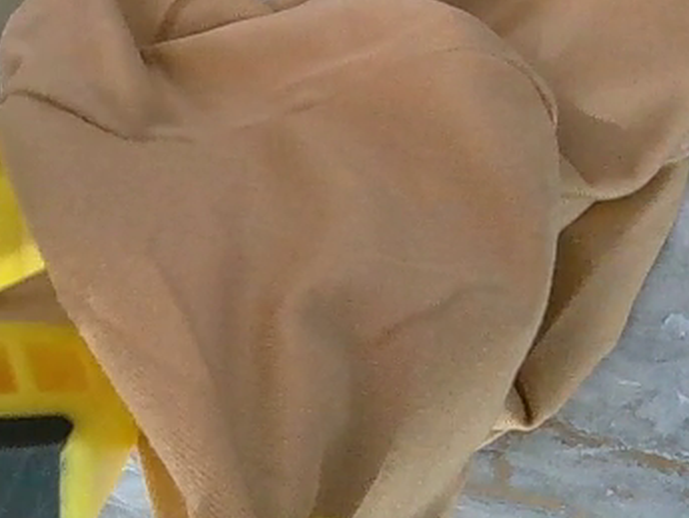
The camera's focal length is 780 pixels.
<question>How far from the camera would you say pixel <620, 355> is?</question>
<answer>approx. 6.6 inches</answer>
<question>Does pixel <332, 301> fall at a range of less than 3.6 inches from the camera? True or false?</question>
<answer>false</answer>
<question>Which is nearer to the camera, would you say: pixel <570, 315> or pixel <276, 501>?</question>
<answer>pixel <276, 501></answer>
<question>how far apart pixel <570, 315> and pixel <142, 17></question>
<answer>approx. 4.6 inches</answer>
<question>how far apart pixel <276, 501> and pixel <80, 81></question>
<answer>approx. 4.6 inches</answer>
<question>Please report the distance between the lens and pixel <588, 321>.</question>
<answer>approx. 6.3 inches</answer>
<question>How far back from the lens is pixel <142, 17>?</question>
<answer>approx. 7.1 inches</answer>
